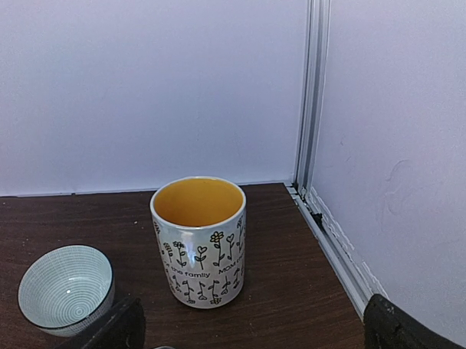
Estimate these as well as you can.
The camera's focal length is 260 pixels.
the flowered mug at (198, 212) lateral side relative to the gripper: Left
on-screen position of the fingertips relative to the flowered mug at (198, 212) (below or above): Below
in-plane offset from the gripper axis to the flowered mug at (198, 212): 5.7 centimetres to the left and 5.9 centimetres down
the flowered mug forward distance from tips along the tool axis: 17.3 centimetres
